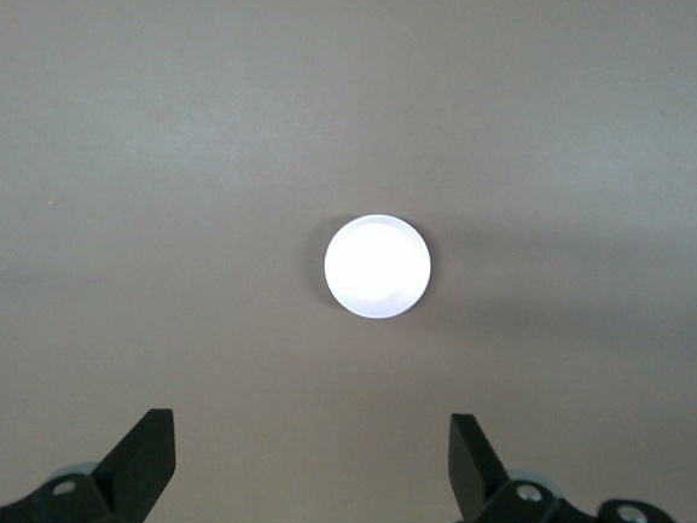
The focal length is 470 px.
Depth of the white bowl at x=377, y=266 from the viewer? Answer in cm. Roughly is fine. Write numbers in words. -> Fifty-seven centimetres.
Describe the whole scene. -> A plain grey-brown surface fills the view, with soft reflections and shadows across it. A single bright white round object lies near the middle. Two black gripper fingers reach in from the bottom corners.
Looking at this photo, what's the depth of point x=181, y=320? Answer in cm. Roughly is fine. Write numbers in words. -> Fifty-nine centimetres.
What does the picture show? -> A round white object, like a bowl or plate, sits on a plain grey-brown surface in front of a black gripper.
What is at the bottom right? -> A black gripper finger
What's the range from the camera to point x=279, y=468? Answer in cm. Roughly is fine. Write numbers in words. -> Sixty-two centimetres.
